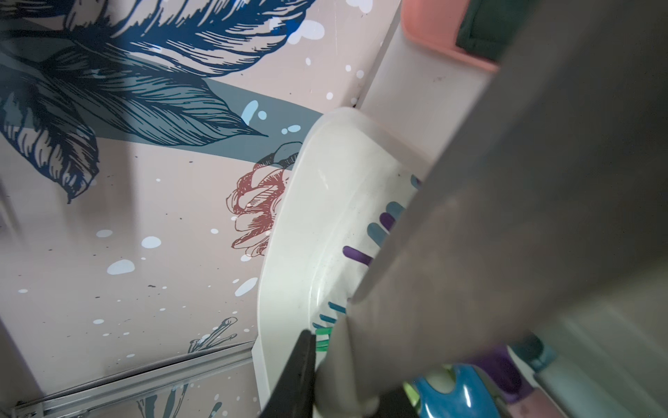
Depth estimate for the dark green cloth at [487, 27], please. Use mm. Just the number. 143
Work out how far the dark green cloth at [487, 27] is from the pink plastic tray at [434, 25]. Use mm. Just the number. 47
